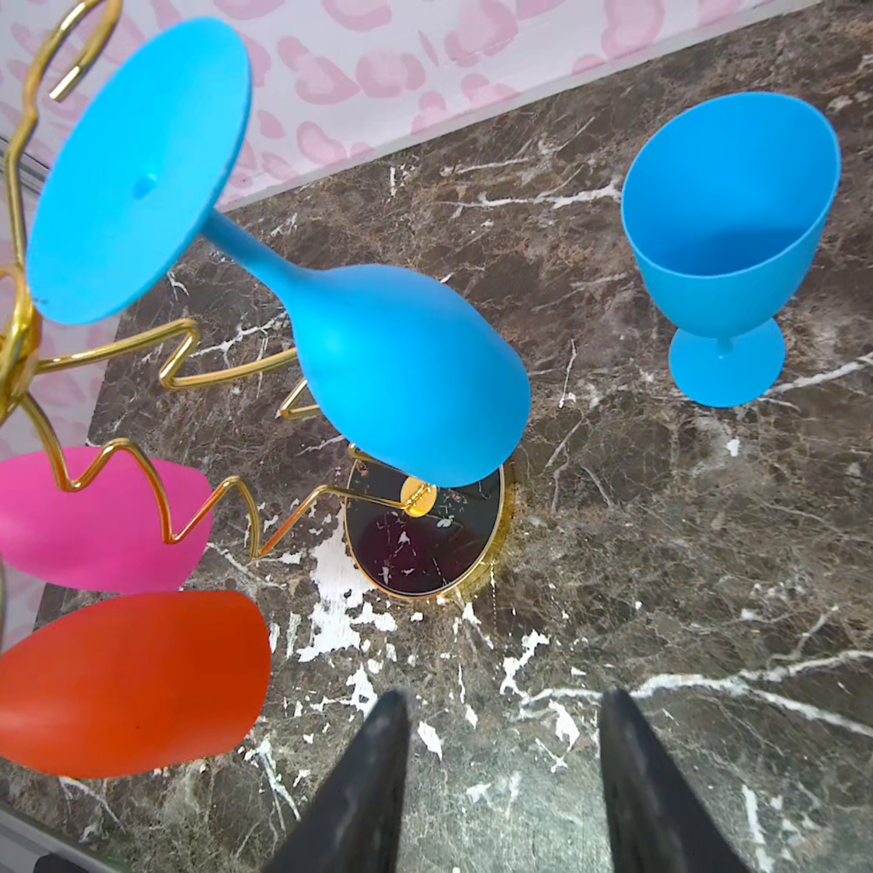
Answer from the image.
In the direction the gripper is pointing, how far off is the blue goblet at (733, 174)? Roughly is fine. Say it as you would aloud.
twenty-one centimetres
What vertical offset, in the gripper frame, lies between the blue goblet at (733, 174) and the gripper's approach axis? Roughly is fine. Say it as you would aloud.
up nine centimetres
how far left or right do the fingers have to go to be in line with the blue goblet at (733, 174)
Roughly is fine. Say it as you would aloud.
right twelve centimetres
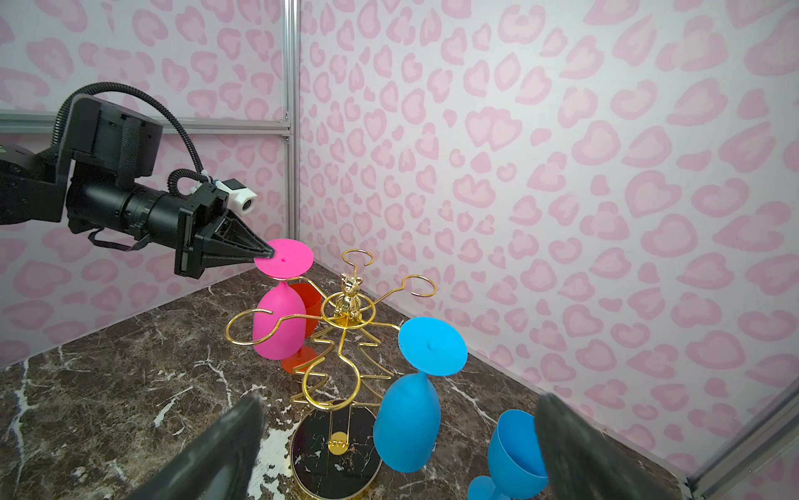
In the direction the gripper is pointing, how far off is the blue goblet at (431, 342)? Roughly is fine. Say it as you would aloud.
seventeen centimetres
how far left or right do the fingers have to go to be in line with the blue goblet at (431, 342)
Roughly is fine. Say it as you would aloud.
right four centimetres
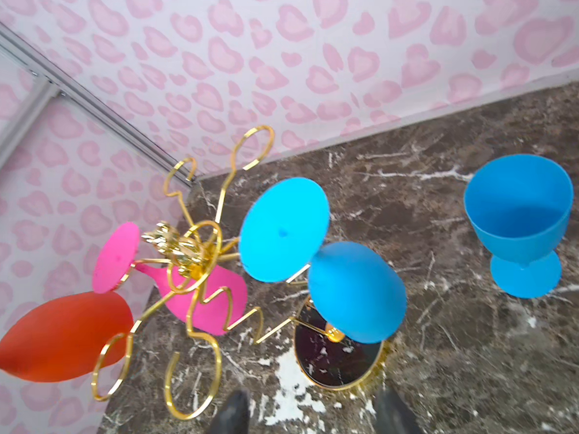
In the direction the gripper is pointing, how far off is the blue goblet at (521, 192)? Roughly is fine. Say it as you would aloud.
twenty-five centimetres
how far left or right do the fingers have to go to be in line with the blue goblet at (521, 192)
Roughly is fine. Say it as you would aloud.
right twenty-three centimetres
